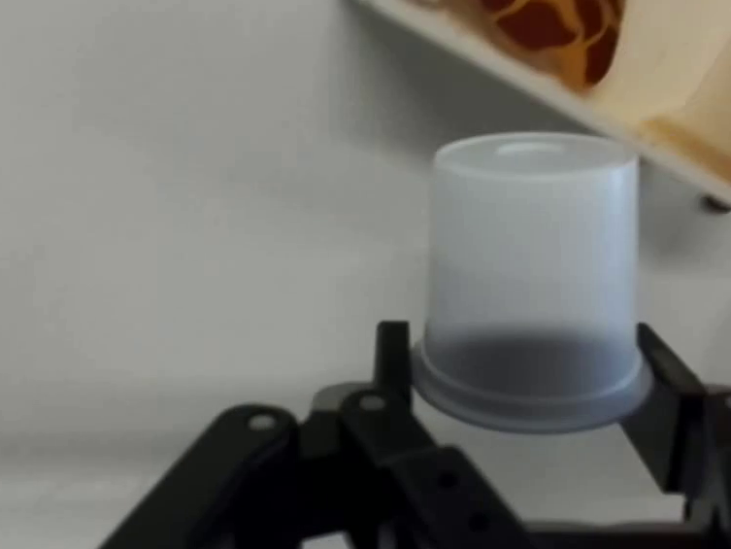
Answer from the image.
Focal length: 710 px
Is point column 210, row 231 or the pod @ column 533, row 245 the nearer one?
The pod @ column 533, row 245, I think.

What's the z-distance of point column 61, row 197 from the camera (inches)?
Point column 61, row 197 sits about 9in away.

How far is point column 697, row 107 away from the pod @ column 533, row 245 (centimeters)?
I get 14cm.

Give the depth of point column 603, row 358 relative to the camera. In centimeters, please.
It's roughly 14cm from the lens.

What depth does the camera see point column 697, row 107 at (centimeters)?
Close to 24cm.

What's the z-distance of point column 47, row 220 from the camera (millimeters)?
About 228mm from the camera.

